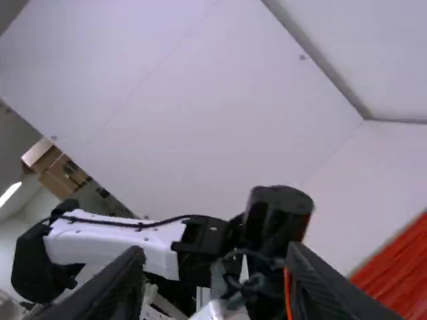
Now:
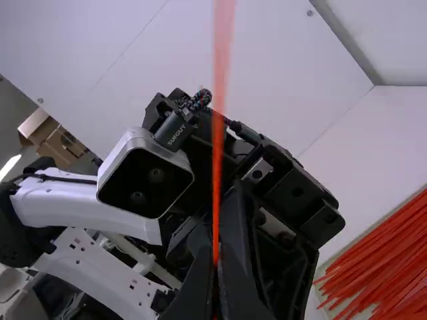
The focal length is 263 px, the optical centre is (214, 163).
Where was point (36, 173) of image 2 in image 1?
[64, 214]
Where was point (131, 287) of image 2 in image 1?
[144, 319]
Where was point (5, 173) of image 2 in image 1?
[4, 200]
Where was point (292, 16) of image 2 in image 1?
[287, 60]
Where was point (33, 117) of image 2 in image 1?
[37, 146]
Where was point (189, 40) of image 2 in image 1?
[193, 82]
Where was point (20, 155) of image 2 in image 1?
[20, 183]
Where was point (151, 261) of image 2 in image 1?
[154, 292]
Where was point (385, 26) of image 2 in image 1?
[370, 71]
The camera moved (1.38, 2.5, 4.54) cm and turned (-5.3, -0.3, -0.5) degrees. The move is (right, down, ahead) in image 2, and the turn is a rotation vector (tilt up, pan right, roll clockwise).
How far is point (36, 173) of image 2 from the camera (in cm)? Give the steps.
Match in image 1: (64, 214)
Lens distortion: small
With the camera's turn undone = (64, 214) rotated by (5.3, 0.3, 0.5) degrees = (67, 188)
Shift in x = 67 - 36 = 31 px
Pixels from centre = 67 - 214 = -147 px
Depth = (focal length * move right - pixels from centre * move ahead) / shift = (263 * 1.38 - (-147) * 4.54) / 31 = (362.94 - (-667.38)) / 31 = 1030.32 / 31 = 33.2 cm
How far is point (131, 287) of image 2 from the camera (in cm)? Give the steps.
Match in image 1: (144, 319)
Lens distortion: small
With the camera's turn undone = (144, 319) rotated by (5.3, 0.3, 0.5) degrees = (148, 287)
Shift in x = 148 - 131 = 17 px
Pixels from centre = 148 - 214 = -66 px
Depth = (focal length * move right - pixels from centre * move ahead) / shift = (263 * 1.38 - (-66) * 4.54) / 17 = (362.94 - (-299.64)) / 17 = 662.58 / 17 = 39.0 cm
